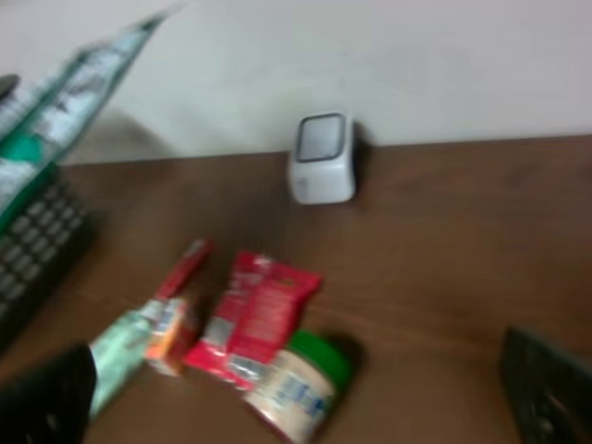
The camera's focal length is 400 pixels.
After mirroring the image top-to-bottom, which would appear higher, the jar at pixel 305,381 or the red pouch at pixel 287,285?
the jar

Sweeping your gaze down the frame from its upper edge, which would you notice first, the jar at pixel 305,381 or the red pouch at pixel 287,285?
the red pouch

